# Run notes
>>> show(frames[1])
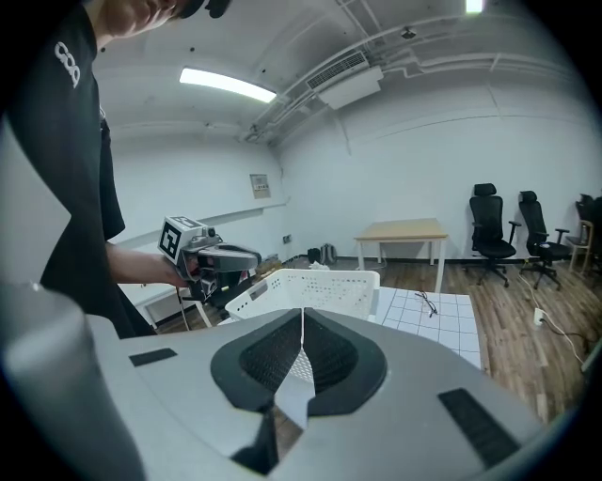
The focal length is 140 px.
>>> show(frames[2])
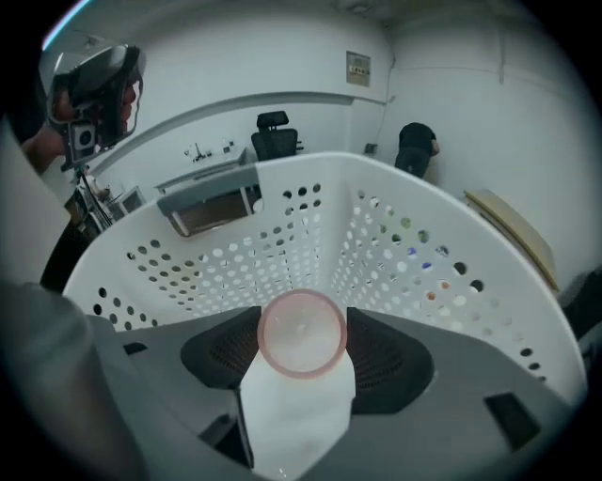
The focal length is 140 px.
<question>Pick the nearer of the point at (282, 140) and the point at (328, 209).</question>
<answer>the point at (328, 209)</answer>
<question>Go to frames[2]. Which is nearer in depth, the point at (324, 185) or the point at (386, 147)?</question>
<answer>the point at (324, 185)</answer>
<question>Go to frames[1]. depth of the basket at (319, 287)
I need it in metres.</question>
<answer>0.46 m</answer>
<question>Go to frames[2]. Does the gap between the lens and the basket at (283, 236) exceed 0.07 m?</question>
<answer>yes</answer>
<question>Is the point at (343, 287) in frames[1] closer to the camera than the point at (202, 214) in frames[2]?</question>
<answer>yes</answer>
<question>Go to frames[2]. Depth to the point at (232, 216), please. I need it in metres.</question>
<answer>1.86 m</answer>
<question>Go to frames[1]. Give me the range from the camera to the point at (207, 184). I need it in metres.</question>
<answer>2.25 m</answer>
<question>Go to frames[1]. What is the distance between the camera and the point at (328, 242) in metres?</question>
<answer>3.09 m</answer>
